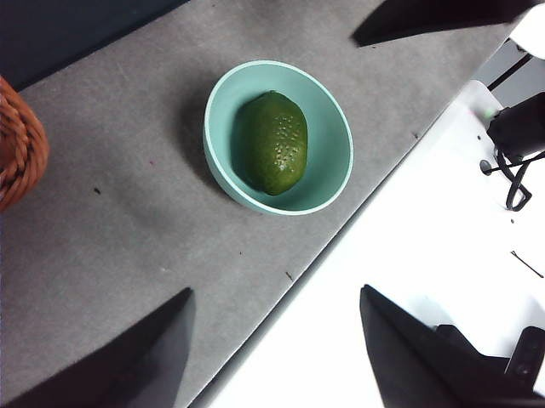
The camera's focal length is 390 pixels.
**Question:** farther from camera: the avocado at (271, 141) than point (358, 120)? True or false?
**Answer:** false

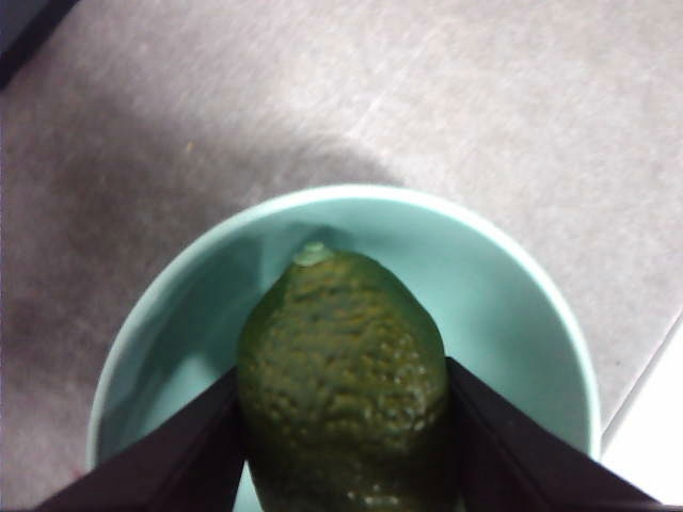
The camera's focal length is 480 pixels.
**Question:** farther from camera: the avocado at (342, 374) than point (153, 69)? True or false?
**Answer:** false

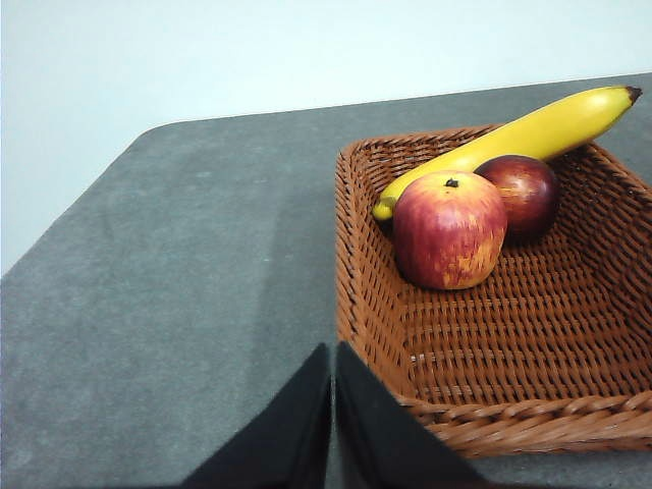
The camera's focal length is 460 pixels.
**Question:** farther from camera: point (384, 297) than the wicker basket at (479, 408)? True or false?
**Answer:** true

